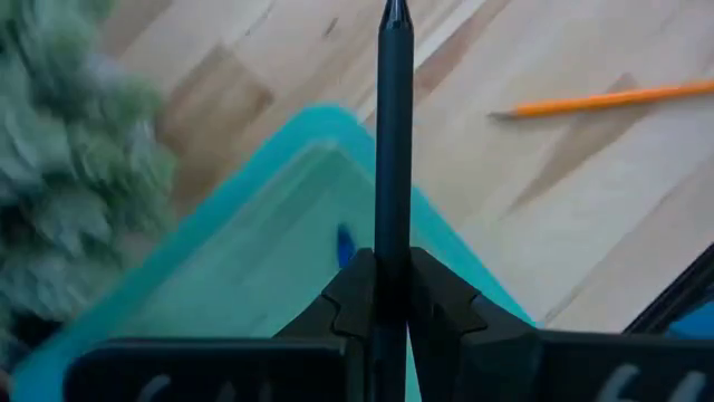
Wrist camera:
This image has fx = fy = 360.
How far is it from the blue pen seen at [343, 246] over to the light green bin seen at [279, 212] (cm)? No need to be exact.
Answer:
4
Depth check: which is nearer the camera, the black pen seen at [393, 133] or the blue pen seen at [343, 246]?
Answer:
black pen
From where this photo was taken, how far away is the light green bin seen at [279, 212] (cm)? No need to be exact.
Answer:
22
